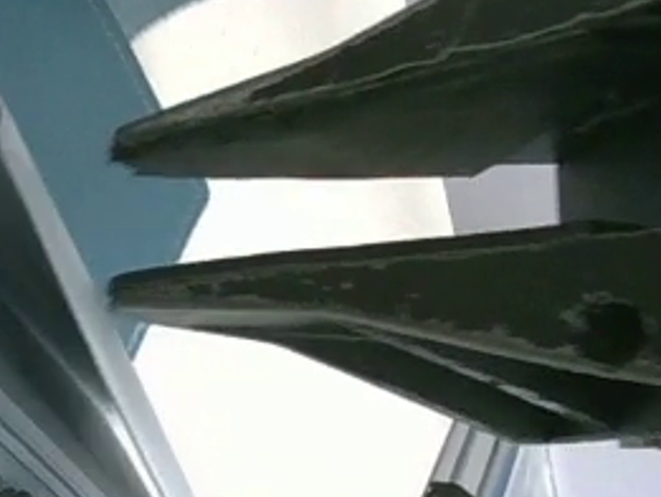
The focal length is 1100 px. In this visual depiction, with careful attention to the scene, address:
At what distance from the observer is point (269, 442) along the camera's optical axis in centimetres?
31.8

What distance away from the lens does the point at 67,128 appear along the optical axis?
9.03 inches

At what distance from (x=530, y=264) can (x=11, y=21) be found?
12.4 cm

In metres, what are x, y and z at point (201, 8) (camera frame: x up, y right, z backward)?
(0.064, -0.036, -0.302)

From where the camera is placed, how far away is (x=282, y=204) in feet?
1.117

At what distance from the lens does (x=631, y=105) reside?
0.166m

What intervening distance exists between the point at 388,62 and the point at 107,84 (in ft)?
0.350

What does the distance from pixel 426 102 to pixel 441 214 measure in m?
0.323

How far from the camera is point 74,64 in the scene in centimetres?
23.3

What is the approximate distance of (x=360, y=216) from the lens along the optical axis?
39.6 centimetres

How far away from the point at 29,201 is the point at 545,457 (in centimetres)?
53.6

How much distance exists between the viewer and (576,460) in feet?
2.105

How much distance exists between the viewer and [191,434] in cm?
27.6

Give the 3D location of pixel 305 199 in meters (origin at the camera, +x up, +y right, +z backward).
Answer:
(0.015, -0.009, -0.354)

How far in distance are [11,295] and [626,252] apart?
80 mm

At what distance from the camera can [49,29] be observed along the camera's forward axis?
0.741 ft

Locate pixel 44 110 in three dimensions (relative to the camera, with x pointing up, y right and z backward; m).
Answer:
(0.028, -0.058, -0.222)

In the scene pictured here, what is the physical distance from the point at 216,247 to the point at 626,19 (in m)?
0.175
